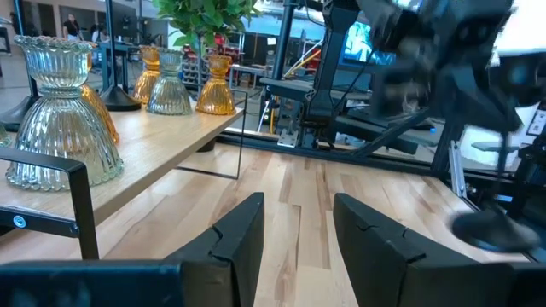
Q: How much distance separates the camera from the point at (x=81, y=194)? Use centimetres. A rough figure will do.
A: Approx. 17 centimetres
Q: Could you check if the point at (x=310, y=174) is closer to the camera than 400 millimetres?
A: No
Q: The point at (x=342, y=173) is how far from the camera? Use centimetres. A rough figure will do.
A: Approx. 62 centimetres
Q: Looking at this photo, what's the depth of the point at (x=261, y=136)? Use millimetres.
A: Approx. 713 millimetres
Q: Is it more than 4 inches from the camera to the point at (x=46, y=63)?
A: Yes
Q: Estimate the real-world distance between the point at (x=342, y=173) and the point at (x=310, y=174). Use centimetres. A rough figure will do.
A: Approx. 8 centimetres
